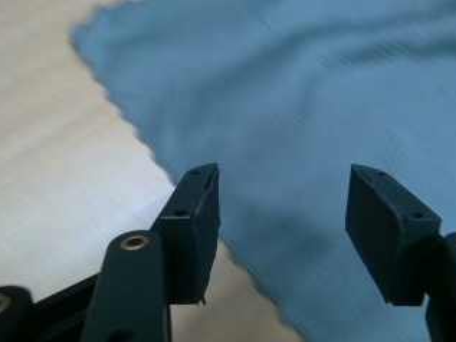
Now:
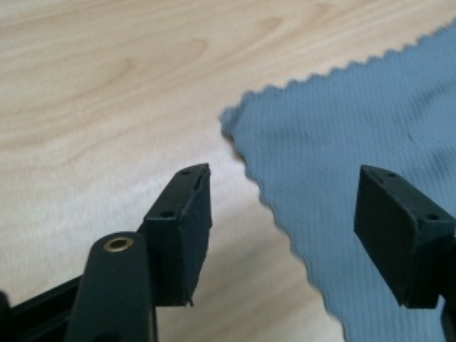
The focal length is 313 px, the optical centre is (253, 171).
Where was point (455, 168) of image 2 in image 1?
[311, 39]
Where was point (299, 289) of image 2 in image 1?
[144, 168]
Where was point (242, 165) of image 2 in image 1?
[89, 71]
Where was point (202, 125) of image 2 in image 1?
[49, 43]
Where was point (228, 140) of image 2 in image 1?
[75, 51]
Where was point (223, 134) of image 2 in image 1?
[71, 47]
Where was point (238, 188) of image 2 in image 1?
[84, 91]
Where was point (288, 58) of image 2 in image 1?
out of view
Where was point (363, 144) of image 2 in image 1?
[214, 32]
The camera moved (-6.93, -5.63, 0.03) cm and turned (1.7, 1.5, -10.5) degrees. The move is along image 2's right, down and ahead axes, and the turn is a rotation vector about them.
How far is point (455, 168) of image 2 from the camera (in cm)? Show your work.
Match in image 1: (311, 39)
Lens distortion: small
Corrected for the turn = (311, 39) rotated by (-1.7, -1.5, 10.5) degrees = (324, 62)
Disparity in x = 324 - 455 = -131 px
Pixels from centre = 324 - 253 = 71 px
Depth = (focal length * move right - pixels from centre * move ahead) / disparity = (313 * (-6.93) - 71 * 0.03) / (-131) = (-2169.09 - 2.13) / (-131) = -2171.22 / (-131) = 16.6 cm
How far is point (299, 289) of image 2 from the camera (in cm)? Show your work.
Match in image 1: (144, 168)
Lens distortion: small
Corrected for the turn = (144, 168) rotated by (-1.7, -1.5, 10.5) degrees = (136, 157)
Disparity in x = 136 - 299 = -163 px
Pixels from centre = 136 - 253 = -117 px
Depth = (focal length * move right - pixels from centre * move ahead) / disparity = (313 * (-6.93) - (-117) * 0.03) / (-163) = (-2169.09 - (-3.51)) / (-163) = -2165.58 / (-163) = 13.3 cm
